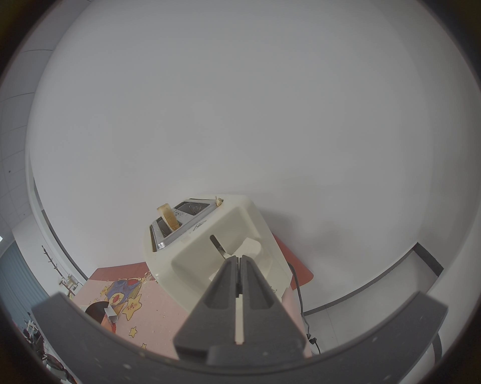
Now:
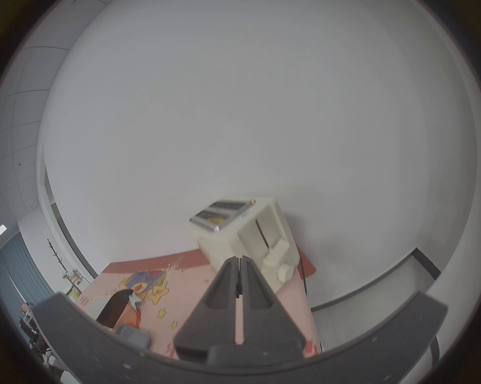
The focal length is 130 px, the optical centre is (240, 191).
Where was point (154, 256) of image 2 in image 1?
[134, 262]
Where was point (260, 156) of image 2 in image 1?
[236, 139]
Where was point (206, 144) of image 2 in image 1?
[170, 129]
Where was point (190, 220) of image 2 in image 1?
[150, 226]
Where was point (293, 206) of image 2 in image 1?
[283, 202]
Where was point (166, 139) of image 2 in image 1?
[127, 128]
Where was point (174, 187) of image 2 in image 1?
[139, 184]
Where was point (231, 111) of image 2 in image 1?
[198, 86]
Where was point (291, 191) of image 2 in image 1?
[280, 183]
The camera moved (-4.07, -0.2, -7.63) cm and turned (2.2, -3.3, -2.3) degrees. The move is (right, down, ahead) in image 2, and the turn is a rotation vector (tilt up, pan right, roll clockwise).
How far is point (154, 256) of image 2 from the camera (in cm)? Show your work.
Same point in image 1: (134, 262)
Lens distortion: too large to triangulate
Depth ≈ 50.6 cm
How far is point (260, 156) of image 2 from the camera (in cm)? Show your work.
Same point in image 1: (236, 139)
Lens distortion: small
Without the rotation = (236, 139) rotated by (-2.2, 3.3, 2.3) degrees = (245, 145)
Disparity in x = 245 - 260 = -15 px
Pixels from centre = 245 - 240 = 5 px
Depth = (focal length · move right - pixels from centre · move ahead) / disparity = (130 · (-4.07) - 5 · (-7.63)) / (-15) = (-529.1 - (-38.15)) / (-15) = -490.95 / (-15) = 32.7 cm
